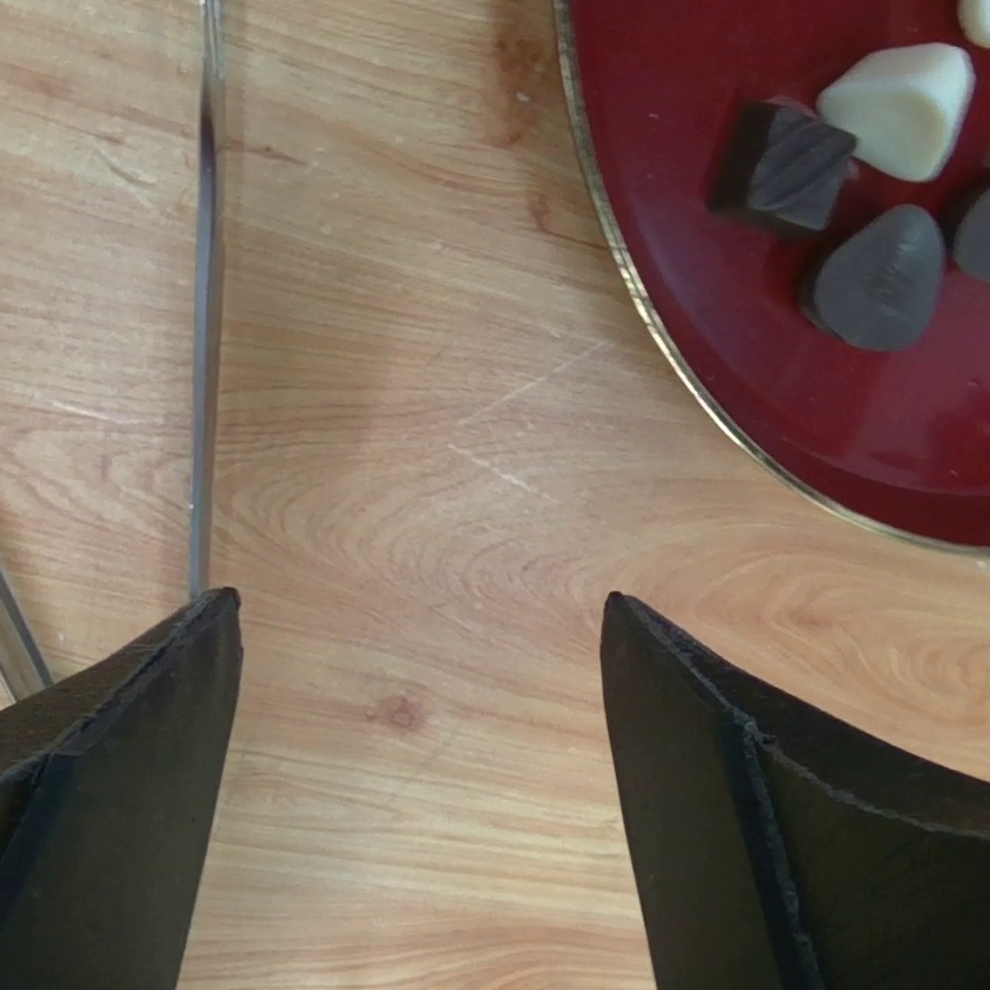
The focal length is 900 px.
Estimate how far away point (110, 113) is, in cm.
19.6
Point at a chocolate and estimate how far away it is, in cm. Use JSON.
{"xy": [787, 156], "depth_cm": 20.4}
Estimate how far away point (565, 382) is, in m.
0.23
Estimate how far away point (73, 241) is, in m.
0.20
